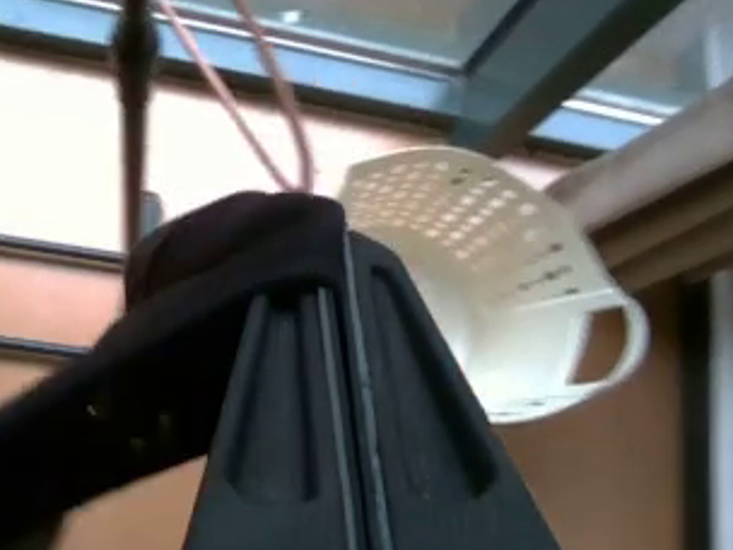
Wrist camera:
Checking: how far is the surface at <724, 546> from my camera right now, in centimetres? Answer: 130.0 cm
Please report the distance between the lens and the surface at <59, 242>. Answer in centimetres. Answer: 120.9 cm
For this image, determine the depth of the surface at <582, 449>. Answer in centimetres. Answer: 136.6 cm
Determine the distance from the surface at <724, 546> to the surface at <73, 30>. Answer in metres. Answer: 1.359 m
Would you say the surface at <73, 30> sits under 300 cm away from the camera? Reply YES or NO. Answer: YES
